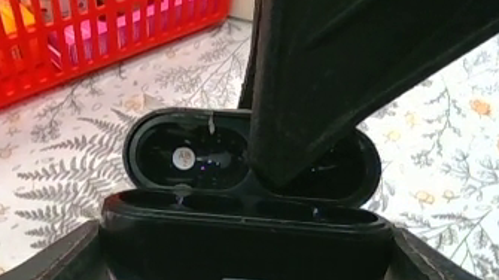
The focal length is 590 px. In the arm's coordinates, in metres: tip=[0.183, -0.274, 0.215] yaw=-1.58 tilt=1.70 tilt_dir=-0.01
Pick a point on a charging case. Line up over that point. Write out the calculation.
Charging case: at (243, 270)
Going straight down, the gripper lands at: (248, 238)
Error right in the picture ≈ -0.002 m
Error up in the picture ≈ -0.017 m
Picture right, in the arm's axes = (cos(yaw), sin(yaw)) = (cos(-1.58), sin(-1.58)) = (-0.009, -1.000)
Picture up, in the arm's axes = (-sin(yaw), cos(yaw)) = (1.000, -0.009)
Move = error right × picture right + error up × picture up = -0.002 × (-0.009, -1.000) + (-0.017) × (1.000, -0.009) = (-0.017, 0.002) m
Goal = tip + move = (0.183, -0.274) + (-0.017, 0.002) = (0.166, -0.272) m
Length of the move = √((-0.017)² + 0.002²) = 0.017 m
Lined up before moving (within 0.02 m)? 0.017 < 0.02, so yes
